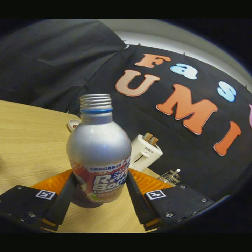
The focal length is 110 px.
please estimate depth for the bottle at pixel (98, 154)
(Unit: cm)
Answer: 8.8 centimetres.
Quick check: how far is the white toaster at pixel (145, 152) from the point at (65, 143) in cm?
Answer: 29.4 centimetres.
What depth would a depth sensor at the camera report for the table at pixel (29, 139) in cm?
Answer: 24.1 centimetres.
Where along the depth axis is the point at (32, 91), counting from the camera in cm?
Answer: 56.9 centimetres.
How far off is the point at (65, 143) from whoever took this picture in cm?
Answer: 36.2 centimetres.
